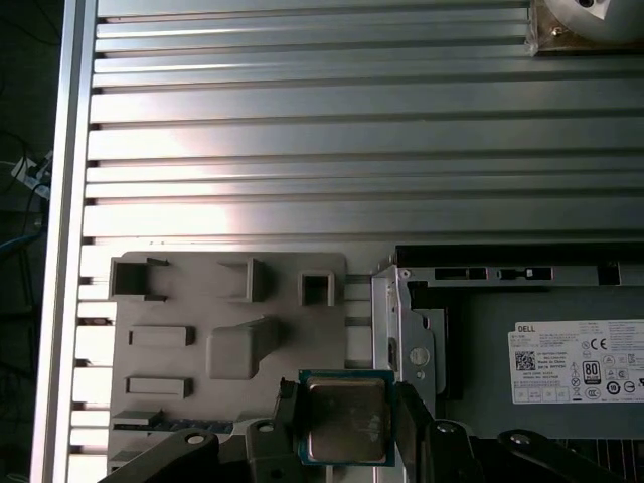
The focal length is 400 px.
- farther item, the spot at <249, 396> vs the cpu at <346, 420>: spot at <249, 396>
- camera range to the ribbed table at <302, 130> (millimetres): 398
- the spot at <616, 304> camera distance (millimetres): 211
